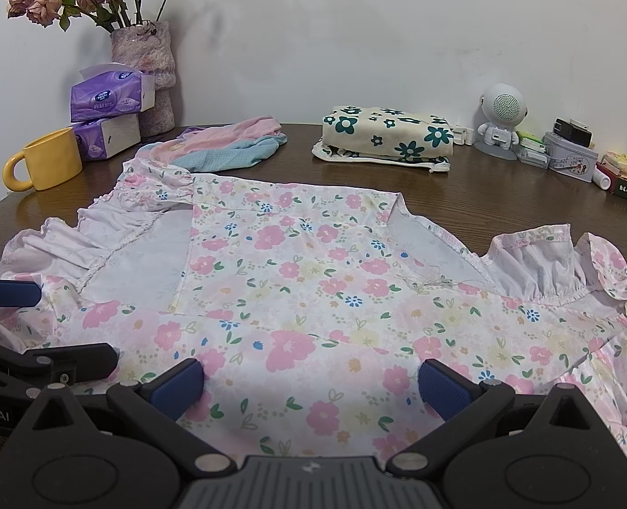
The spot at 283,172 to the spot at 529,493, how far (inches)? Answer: 14.9 in.
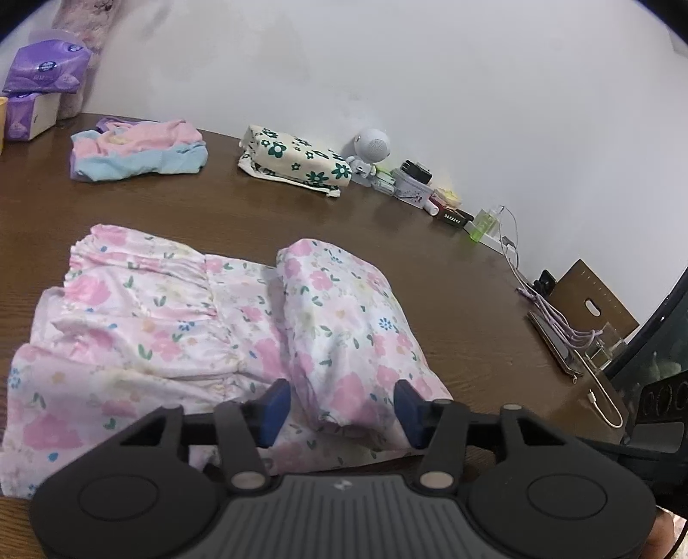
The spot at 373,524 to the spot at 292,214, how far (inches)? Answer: 15.2 in.
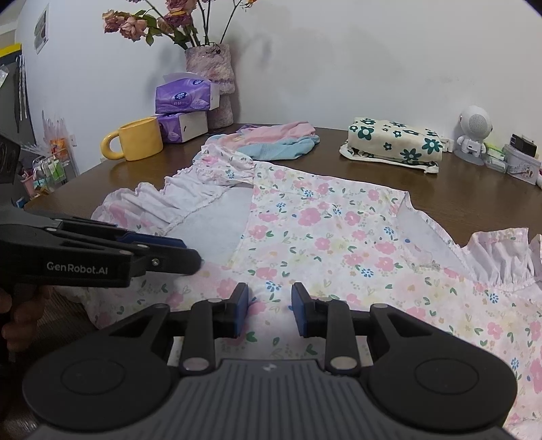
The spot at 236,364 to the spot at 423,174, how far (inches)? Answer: 16.2 in.
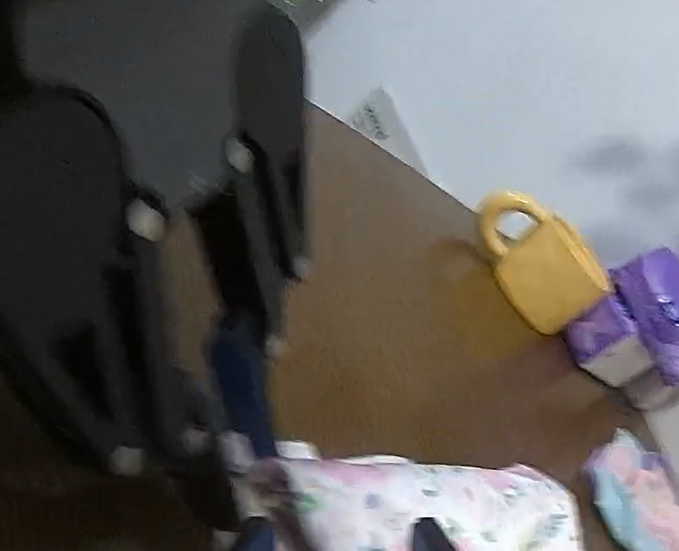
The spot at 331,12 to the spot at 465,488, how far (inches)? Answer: 69.5 in.
